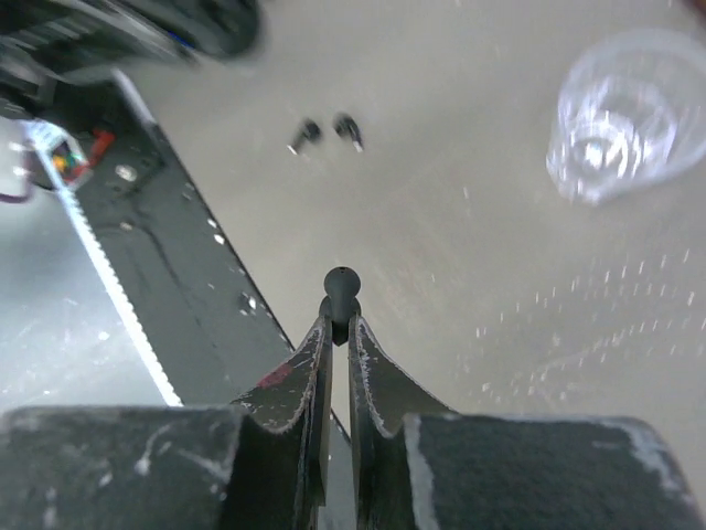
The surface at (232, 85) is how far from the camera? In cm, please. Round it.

41 centimetres.

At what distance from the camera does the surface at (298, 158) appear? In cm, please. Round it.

39 centimetres.

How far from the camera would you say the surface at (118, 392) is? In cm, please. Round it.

41 centimetres.

